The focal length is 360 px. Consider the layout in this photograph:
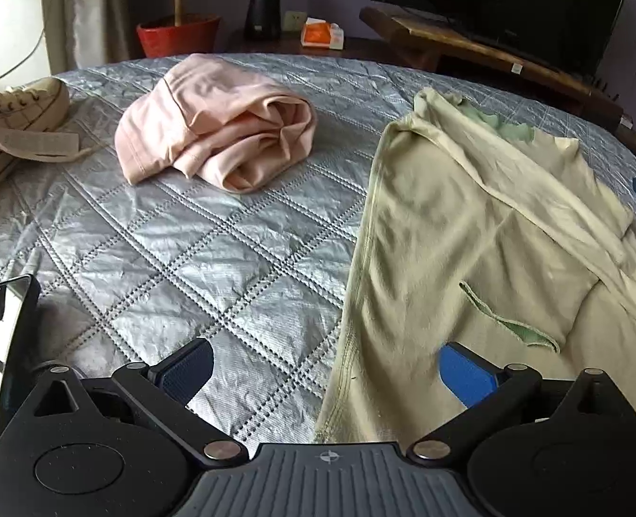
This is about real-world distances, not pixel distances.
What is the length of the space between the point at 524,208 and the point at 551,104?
1194 mm

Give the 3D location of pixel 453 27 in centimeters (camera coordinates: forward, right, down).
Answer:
(96.6, 45.5, -79.6)

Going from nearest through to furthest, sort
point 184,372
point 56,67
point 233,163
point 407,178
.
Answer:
point 184,372
point 233,163
point 407,178
point 56,67

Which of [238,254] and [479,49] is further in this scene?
[479,49]

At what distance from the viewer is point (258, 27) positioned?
94.3 cm

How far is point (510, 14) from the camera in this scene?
894mm

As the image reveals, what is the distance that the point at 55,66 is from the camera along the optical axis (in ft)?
2.354

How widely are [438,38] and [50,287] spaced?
3.494 ft

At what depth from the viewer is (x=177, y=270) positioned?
201 millimetres

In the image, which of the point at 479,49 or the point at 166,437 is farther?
the point at 479,49

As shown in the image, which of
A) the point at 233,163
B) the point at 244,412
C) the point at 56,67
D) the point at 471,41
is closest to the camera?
the point at 244,412

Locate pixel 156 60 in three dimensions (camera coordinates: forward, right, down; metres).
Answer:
(0.449, -0.253, -0.308)

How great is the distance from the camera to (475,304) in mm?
200

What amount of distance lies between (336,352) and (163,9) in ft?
4.301

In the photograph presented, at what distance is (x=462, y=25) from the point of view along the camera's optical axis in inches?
37.45

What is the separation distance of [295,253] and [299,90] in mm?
264

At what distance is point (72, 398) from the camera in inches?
2.88

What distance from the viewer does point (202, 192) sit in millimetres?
250

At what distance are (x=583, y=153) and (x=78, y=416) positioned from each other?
0.650 metres

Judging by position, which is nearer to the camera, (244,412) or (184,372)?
(184,372)

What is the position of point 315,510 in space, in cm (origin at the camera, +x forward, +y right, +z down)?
(4.8, -0.1, 4.2)

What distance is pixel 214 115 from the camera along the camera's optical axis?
0.251m

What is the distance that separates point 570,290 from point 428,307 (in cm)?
12.6
